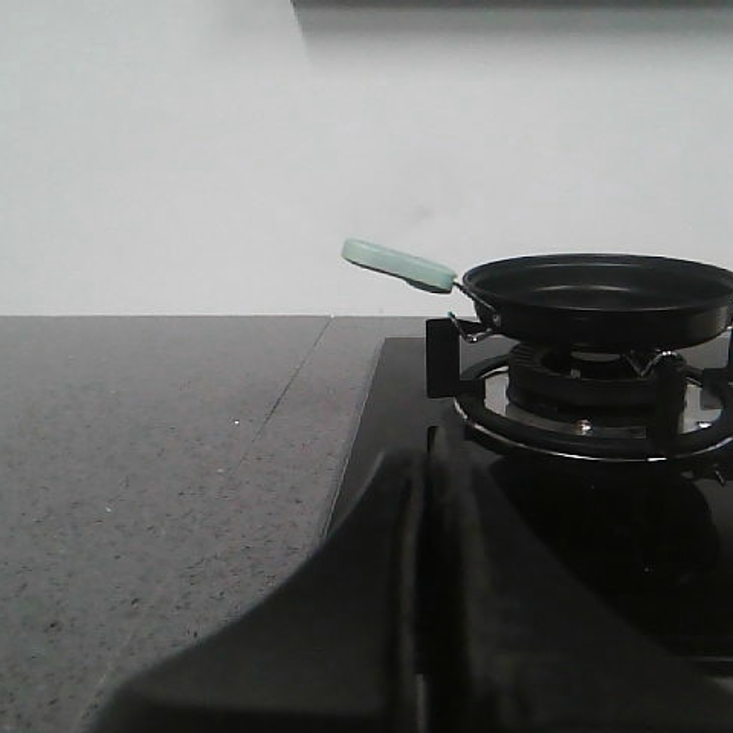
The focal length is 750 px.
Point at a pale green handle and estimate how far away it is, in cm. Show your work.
Pixel: (423, 274)
Opposite edges: (342, 247), (453, 284)
Size in pixels = √((453 − 342)² + (284 − 247)²) = 117 px
Physical size ≈ 6.3 cm
Depth = focal length × physical size / size in pixels = 750 × 6.3 / 117 = 40.4 cm
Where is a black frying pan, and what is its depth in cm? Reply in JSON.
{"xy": [660, 290], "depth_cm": 48.9}
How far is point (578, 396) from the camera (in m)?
0.429
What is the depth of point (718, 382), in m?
0.489
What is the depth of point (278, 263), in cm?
73.3
